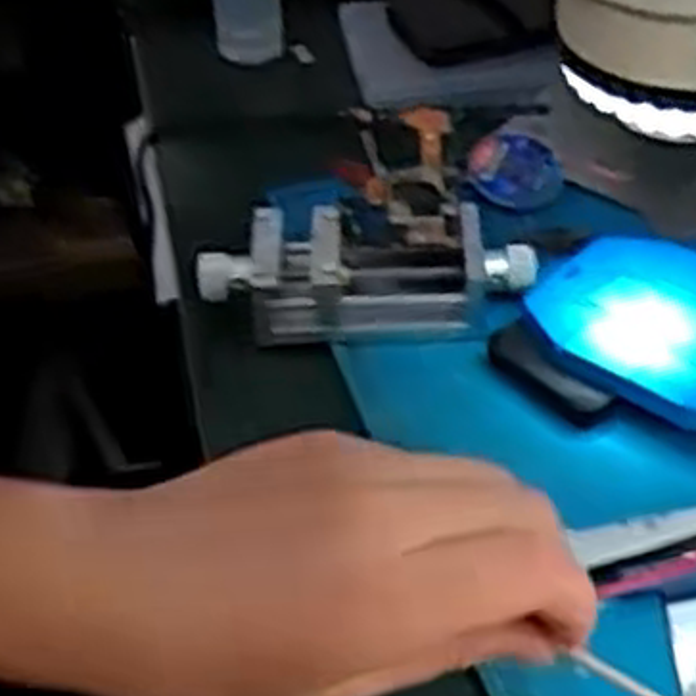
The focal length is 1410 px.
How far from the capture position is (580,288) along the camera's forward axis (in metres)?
0.586

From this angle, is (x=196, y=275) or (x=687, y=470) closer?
(x=687, y=470)

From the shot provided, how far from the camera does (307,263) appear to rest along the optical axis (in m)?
0.602

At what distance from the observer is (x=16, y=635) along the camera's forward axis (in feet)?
1.244

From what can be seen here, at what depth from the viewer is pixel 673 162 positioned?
0.647m

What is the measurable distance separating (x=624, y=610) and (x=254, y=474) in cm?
16.7

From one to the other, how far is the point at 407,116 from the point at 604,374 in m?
0.196

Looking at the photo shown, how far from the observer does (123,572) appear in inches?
14.46

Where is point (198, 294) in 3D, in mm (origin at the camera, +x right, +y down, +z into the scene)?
(-62, -22, 599)

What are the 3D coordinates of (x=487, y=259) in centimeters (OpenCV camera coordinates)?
(5.9, -3.7, 59.3)

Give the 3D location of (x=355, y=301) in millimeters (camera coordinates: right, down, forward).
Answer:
(4, -19, 593)

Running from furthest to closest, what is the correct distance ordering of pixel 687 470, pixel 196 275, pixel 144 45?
pixel 144 45
pixel 196 275
pixel 687 470

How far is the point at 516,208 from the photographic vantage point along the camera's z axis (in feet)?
2.185

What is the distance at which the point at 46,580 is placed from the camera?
0.374 meters

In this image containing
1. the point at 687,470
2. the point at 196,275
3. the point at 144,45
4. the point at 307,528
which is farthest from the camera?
the point at 144,45

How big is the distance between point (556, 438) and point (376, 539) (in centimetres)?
21.4

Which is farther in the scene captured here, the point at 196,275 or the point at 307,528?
the point at 196,275

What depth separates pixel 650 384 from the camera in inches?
20.87

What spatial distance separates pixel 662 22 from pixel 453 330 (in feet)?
0.633

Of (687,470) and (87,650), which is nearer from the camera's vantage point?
(87,650)

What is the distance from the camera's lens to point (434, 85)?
2.437 ft

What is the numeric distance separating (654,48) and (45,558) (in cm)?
23.7
